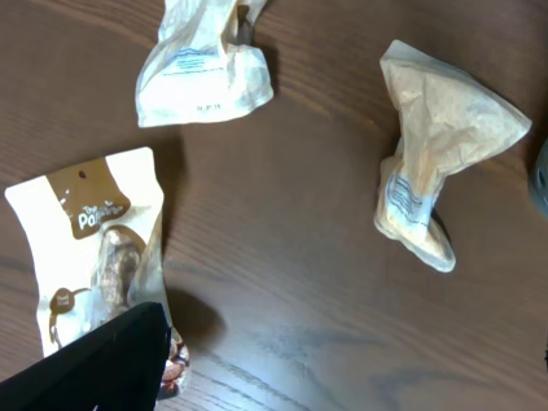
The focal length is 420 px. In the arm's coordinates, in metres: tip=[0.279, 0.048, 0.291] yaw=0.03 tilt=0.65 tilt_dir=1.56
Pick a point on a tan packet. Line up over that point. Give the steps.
Tan packet: pixel (88, 208)
Spot straight below the gripper: (318, 277)
Offset right in the picture ≈ -0.210 m
Offset up in the picture ≈ 0.059 m
Picture right, in the arm's axes = (cos(yaw), sin(yaw)) = (cos(0.03), sin(0.03)) = (1.000, 0.030)
Picture up, in the arm's axes = (-sin(yaw), cos(yaw)) = (-0.030, 1.000)
Move = offset right · picture right + offset up · picture up = -0.210 · (1.000, 0.030) + 0.059 · (-0.030, 1.000) = (-0.212, 0.053) m
New position = tip + move = (0.279, 0.048) + (-0.212, 0.053) = (0.067, 0.101) m
Distance to move = √((-0.212)² + 0.053²) = 0.219 m
Already lined up (within 0.02 m)? 0.219 ≥ 0.02, so no
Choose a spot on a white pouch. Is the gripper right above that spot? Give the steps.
White pouch: pixel (204, 84)
Spot straight below the gripper: (318, 277)
Offset right in the picture ≈ -0.104 m
Offset up in the picture ≈ 0.166 m
Picture right, in the arm's axes = (cos(yaw), sin(yaw)) = (cos(0.03), sin(0.03)) = (1.000, 0.030)
Picture up, in the arm's axes = (-sin(yaw), cos(yaw)) = (-0.030, 1.000)
Move = offset right · picture right + offset up · picture up = -0.104 · (1.000, 0.030) + 0.166 · (-0.030, 1.000) = (-0.109, 0.163) m
New position = tip + move = (0.279, 0.048) + (-0.109, 0.163) = (0.170, 0.211) m
Distance to move = √((-0.109)² + 0.163²) = 0.196 m
Lined up (within 0.02 m)? 0.196 ≥ 0.02, so no
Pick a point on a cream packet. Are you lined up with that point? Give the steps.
Cream packet: pixel (463, 125)
Spot straight below the gripper: (318, 277)
Offset right in the picture ≈ 0.129 m
Offset up in the picture ≈ 0.138 m
Picture right, in the arm's axes = (cos(yaw), sin(yaw)) = (cos(0.03), sin(0.03)) = (1.000, 0.030)
Picture up, in the arm's axes = (-sin(yaw), cos(yaw)) = (-0.030, 1.000)
Move = offset right · picture right + offset up · picture up = 0.129 · (1.000, 0.030) + 0.138 · (-0.030, 1.000) = (0.125, 0.142) m
New position = tip + move = (0.279, 0.048) + (0.125, 0.142) = (0.404, 0.190) m
Distance to move = √(0.125² + 0.142²) = 0.189 m
Lined up (within 0.02 m)? 0.189 ≥ 0.02, so no
